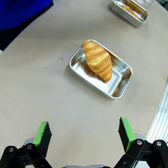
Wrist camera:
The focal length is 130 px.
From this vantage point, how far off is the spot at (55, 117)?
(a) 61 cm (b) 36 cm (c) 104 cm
(b)
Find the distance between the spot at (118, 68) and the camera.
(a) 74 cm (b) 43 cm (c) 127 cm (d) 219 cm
(b)
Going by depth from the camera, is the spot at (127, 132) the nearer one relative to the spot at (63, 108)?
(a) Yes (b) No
(a)
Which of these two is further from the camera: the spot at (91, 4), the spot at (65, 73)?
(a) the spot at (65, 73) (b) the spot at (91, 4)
(b)
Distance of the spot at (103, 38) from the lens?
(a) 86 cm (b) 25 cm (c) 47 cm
(c)
